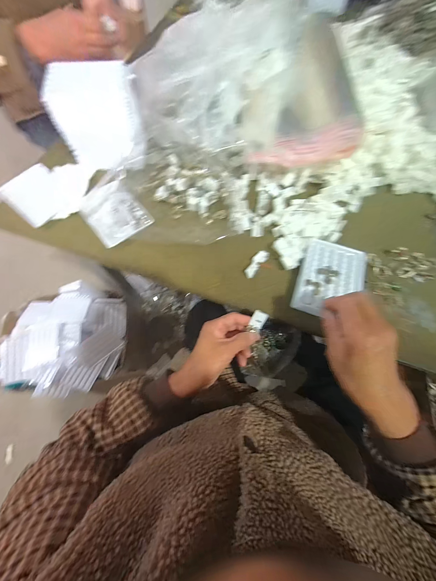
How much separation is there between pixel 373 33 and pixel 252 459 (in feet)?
3.279

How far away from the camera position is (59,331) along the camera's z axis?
69.8 centimetres

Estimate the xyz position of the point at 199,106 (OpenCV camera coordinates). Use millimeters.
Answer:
(-35, -346, 407)

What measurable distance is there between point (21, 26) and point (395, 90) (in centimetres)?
73.8

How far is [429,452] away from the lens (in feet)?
0.791

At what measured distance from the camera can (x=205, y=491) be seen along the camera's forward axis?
7.14 inches

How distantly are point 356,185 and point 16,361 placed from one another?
1.011 metres

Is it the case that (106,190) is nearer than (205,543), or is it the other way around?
(205,543)

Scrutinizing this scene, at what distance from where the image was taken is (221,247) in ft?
1.322

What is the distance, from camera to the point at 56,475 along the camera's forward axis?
0.752ft

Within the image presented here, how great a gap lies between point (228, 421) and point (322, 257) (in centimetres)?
29.6

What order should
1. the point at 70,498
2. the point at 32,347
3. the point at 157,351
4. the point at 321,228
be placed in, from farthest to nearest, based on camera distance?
the point at 157,351 → the point at 32,347 → the point at 321,228 → the point at 70,498

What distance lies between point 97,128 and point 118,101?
6.4 centimetres

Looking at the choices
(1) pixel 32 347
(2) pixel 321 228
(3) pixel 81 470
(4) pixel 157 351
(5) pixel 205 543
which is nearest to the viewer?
(5) pixel 205 543

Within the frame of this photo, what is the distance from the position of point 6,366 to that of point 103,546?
736mm

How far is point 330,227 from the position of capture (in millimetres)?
404

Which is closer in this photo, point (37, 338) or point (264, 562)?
point (264, 562)

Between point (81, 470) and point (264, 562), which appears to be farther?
point (81, 470)

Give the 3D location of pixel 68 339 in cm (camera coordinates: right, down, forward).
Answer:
(-47.8, 15.7, 69.2)

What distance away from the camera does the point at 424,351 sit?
522 mm

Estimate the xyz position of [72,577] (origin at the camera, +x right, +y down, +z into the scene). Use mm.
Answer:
(-88, 173, 131)

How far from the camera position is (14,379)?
2.084 feet

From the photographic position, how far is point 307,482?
0.210m
